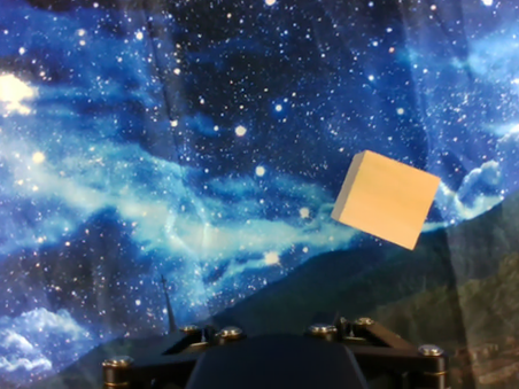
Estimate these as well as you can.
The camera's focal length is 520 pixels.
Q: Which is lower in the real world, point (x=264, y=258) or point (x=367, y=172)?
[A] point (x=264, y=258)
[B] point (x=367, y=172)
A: A
